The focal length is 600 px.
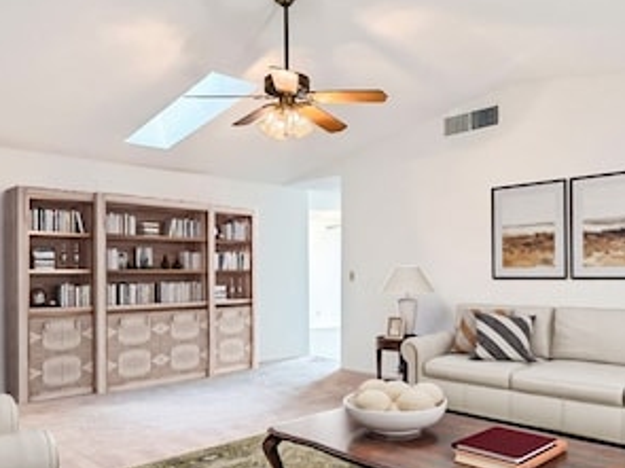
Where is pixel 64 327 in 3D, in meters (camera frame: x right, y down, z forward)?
(-2.16, 0.82, 5.08)

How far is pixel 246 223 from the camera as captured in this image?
669 cm

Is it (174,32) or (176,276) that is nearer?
(174,32)

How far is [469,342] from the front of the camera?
15.3 feet

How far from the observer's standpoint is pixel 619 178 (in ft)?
14.9

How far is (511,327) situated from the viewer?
4438mm

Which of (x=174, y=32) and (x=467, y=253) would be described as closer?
(x=174, y=32)

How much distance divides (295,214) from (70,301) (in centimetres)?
301

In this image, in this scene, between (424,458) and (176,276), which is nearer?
(424,458)

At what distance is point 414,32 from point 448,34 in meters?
0.24

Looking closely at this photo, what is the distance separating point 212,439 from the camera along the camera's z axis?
12.4 feet

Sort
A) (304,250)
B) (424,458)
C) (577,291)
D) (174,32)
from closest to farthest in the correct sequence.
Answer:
(424,458) < (174,32) < (577,291) < (304,250)

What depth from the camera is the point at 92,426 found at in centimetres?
410

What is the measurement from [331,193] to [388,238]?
1992 mm

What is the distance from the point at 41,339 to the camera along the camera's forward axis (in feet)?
16.2

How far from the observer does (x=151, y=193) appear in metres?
6.08

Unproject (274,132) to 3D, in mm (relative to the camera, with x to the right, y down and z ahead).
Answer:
(-238, -607, 3675)

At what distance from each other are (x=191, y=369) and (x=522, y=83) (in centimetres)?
401

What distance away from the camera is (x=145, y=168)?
6044 millimetres

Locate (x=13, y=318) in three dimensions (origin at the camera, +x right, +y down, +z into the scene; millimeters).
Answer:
(-2554, 734, 4987)

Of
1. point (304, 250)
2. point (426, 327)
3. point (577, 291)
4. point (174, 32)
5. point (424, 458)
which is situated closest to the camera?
point (424, 458)

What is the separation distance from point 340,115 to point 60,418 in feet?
11.2

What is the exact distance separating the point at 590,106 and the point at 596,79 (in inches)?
8.1
